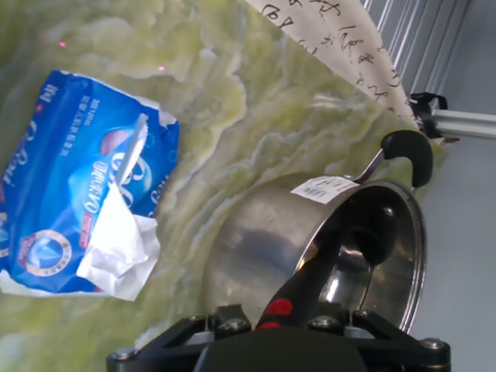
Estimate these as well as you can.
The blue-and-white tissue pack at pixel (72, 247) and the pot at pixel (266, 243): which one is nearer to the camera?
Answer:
blue-and-white tissue pack
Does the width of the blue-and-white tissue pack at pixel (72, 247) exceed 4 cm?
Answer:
yep
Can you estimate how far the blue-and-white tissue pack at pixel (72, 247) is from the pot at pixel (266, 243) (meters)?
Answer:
0.146
